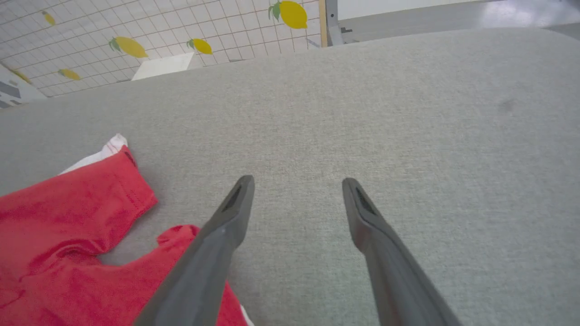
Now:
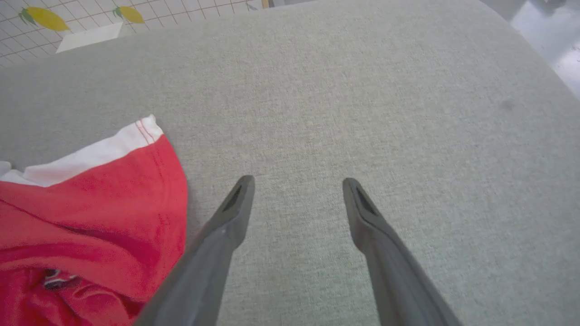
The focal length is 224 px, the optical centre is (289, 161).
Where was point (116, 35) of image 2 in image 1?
[187, 64]
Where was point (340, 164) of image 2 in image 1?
[450, 219]
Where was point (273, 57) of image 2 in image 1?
[360, 95]
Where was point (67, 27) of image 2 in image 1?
[146, 54]
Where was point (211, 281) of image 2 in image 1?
on the gripper
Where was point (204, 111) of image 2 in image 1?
[291, 146]
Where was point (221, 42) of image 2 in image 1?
[304, 78]
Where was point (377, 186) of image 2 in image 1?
[499, 252]
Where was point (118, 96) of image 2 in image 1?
[206, 125]
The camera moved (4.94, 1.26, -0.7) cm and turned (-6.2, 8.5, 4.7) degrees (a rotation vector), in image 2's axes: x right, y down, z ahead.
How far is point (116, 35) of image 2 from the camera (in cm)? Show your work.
Match in image 1: (187, 64)
Lens distortion: too large to triangulate
Depth: about 66.5 cm
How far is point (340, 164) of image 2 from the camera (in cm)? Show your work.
Match in image 1: (450, 219)
Lens distortion: small
With the camera's turn undone = (450, 219) rotated by (6.2, -8.5, -4.7) degrees = (405, 179)
Shift in x = 405 - 340 = 65 px
Pixels from centre = 405 - 289 = 116 px
Depth = (focal length * move right - pixels from centre * move ahead) / shift = (224 * 4.94 - 116 * (-0.7)) / 65 = (1106.56 - (-81.2)) / 65 = 1187.76 / 65 = 18.3 cm
